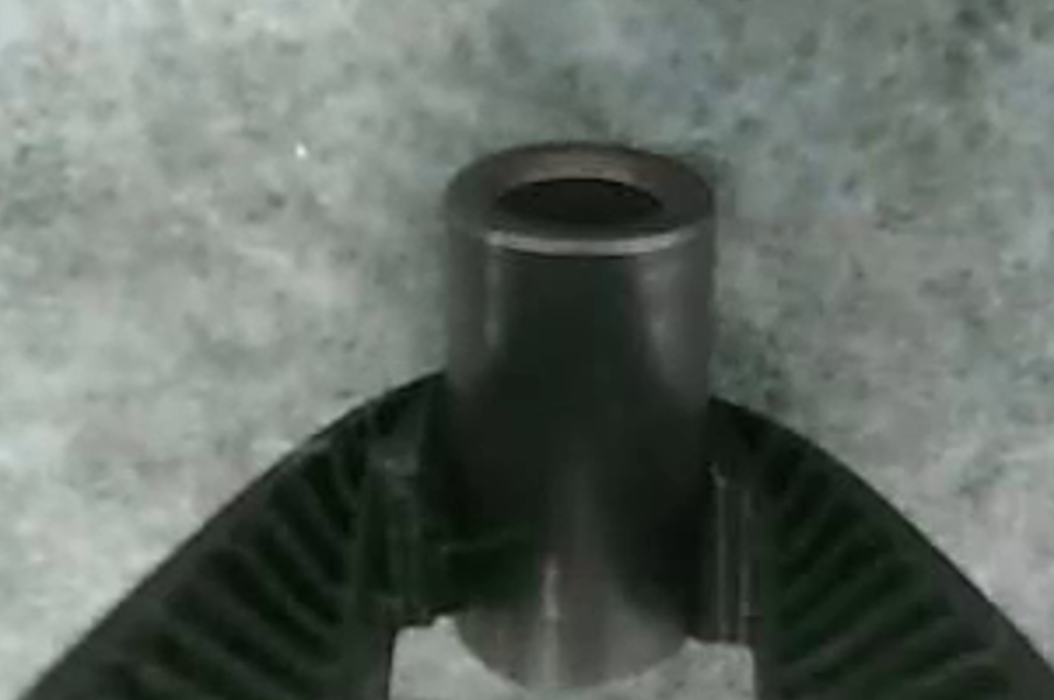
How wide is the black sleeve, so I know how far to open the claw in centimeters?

1.8

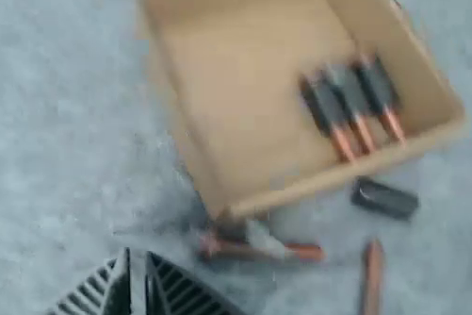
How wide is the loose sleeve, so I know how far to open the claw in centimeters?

1.8

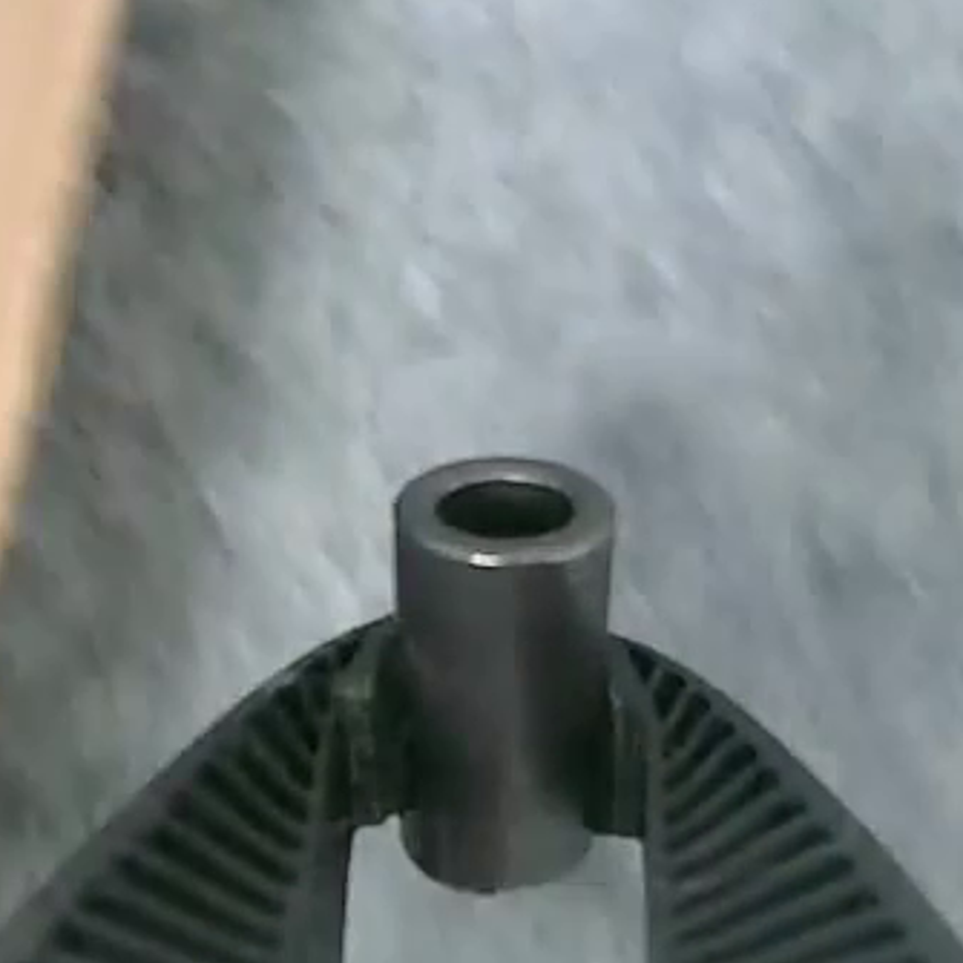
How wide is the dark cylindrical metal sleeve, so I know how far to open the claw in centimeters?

1.7

